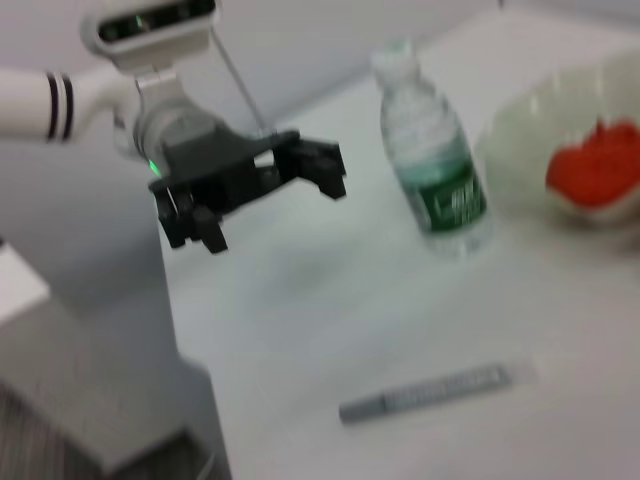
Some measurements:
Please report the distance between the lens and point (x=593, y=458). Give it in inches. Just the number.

12.7

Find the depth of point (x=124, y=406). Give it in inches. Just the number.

47.0

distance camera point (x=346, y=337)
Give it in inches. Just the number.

18.2

